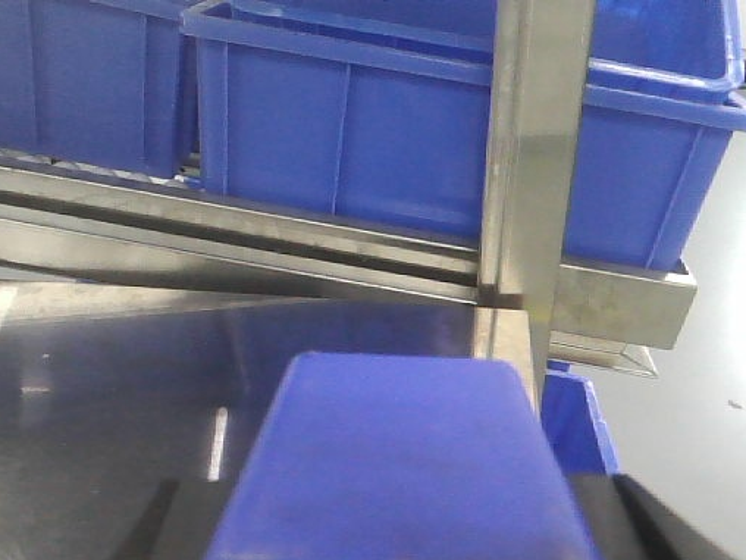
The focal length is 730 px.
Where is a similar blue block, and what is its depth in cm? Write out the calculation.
Location: (403, 557)
Edges: (218, 529), (585, 529)
Apparent size = 585 - 218 = 367 px
Actual size ≈ 4.0 cm
Depth = focal length · actual size / apparent size = 730 · 4.0 / 367 = 8.0 cm
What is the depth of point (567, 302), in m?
0.66
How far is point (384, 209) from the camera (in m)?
0.67
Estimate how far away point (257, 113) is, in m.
0.64
